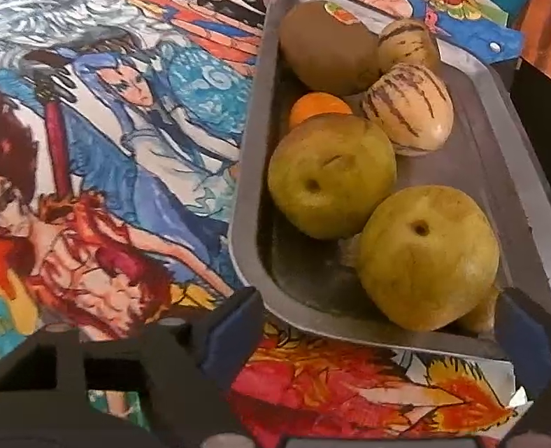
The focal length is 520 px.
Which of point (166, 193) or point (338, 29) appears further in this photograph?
point (338, 29)

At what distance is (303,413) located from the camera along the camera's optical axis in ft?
0.549

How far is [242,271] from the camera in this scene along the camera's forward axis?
0.602 feet

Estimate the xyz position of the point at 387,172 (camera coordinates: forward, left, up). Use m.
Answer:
(0.198, -0.043, 0.020)

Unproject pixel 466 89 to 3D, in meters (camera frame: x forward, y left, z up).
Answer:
(0.380, -0.149, 0.106)

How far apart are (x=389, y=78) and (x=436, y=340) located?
14.1 cm

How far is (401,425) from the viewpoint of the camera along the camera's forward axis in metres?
0.177

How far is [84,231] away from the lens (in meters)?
0.175

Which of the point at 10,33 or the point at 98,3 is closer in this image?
the point at 10,33

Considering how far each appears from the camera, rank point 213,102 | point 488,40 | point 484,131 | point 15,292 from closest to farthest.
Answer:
point 15,292
point 213,102
point 484,131
point 488,40

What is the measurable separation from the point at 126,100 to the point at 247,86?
0.079 meters

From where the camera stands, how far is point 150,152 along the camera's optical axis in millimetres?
212

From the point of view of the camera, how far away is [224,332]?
0.359ft

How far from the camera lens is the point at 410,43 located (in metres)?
0.316

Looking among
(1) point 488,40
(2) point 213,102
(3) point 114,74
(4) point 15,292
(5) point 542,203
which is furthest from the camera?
(1) point 488,40

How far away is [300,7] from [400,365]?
198 mm

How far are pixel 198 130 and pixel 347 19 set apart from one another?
4.24 inches

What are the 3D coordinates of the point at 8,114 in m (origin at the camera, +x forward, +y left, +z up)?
(0.178, 0.105, 0.038)

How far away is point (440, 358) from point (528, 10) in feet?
2.670

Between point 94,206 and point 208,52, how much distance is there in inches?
5.20

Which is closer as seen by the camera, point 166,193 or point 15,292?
point 15,292

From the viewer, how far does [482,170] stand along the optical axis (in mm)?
313

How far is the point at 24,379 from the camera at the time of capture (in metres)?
0.084
